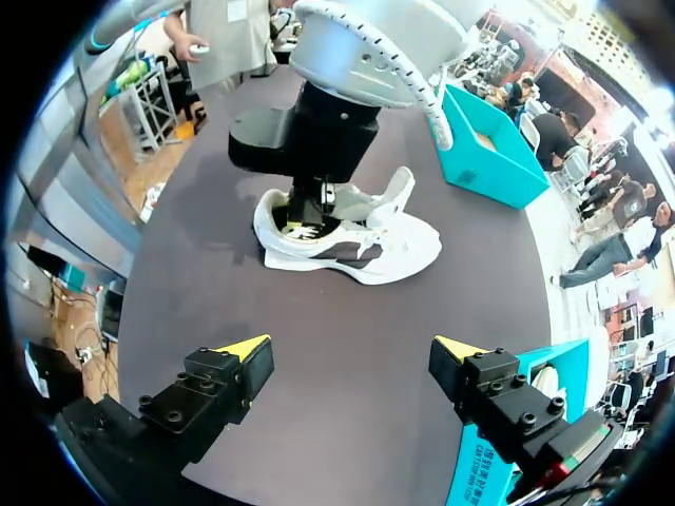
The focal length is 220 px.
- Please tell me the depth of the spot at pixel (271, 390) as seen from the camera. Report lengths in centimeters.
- 26.0cm
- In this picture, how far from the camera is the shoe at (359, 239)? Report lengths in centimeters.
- 27.6cm
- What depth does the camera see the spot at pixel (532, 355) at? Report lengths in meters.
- 0.309m
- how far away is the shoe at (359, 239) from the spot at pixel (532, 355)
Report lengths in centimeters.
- 42.0cm
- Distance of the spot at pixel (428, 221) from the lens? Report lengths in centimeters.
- 42.4cm
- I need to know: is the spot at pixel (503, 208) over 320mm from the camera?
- Yes
